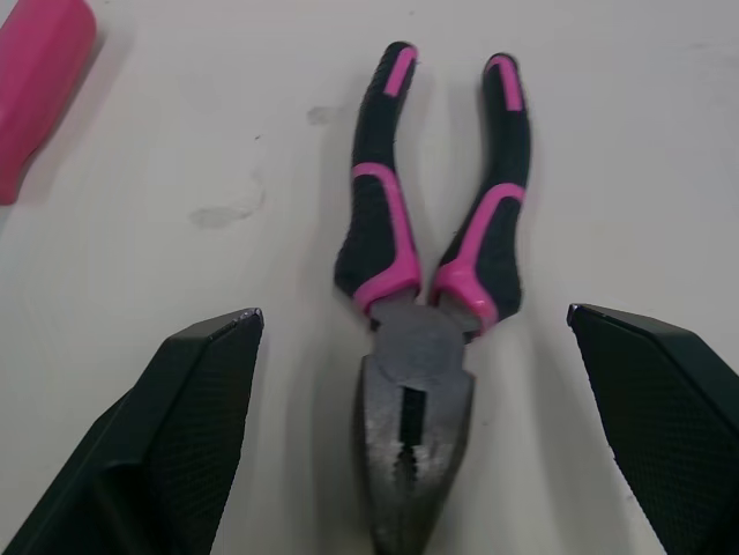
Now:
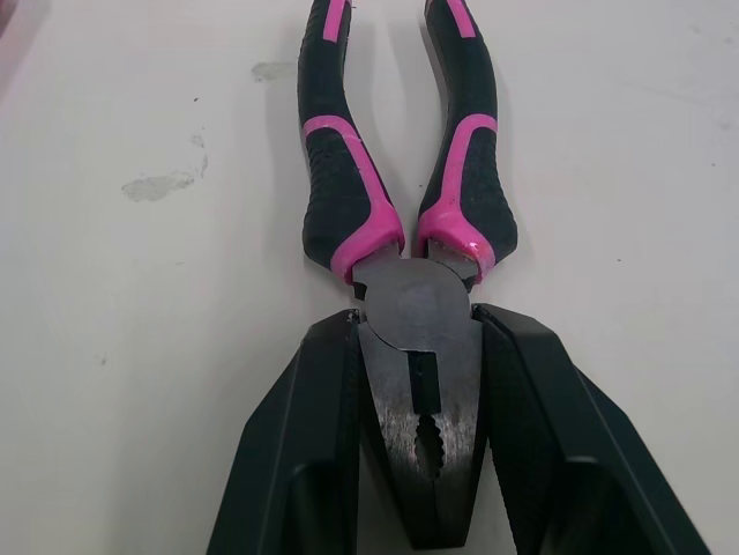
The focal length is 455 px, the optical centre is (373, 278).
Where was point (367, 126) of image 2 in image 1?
[411, 174]
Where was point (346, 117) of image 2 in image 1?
[391, 167]
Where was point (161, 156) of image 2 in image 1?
[223, 188]
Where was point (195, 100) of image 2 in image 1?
[257, 137]
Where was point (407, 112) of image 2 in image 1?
[448, 163]
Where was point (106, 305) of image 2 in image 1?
[169, 322]
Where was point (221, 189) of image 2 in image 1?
[275, 223]
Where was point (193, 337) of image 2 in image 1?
hidden
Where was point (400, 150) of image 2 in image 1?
[439, 200]
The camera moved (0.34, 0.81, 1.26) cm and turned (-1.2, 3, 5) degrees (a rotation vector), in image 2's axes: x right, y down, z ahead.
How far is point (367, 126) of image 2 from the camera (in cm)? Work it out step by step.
Same point in image 1: (411, 174)
Lens distortion: small
Without the rotation = (411, 174) rotated by (1.2, -3, -5) degrees = (378, 162)
Parallax in y = 162 - 126 = 36 px
Pixels from centre = 162 - 278 = -116 px
Depth = (focal length * move down - pixels from centre * move ahead) / parallax = (455 * 0.81 - (-116) * 1.26) / 36 = (368.55 - (-146.16)) / 36 = 514.71 / 36 = 14.3 cm
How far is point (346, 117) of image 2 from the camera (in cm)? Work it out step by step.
Same point in image 1: (391, 167)
Lens distortion: small
Without the rotation = (391, 167) rotated by (1.2, -3, -5) degrees = (357, 157)
Parallax in y = 157 - 117 = 40 px
Pixels from centre = 157 - 278 = -121 px
Depth = (focal length * move down - pixels from centre * move ahead) / parallax = (455 * 0.81 - (-121) * 1.26) / 40 = (368.55 - (-152.46)) / 40 = 521.01 / 40 = 13.0 cm
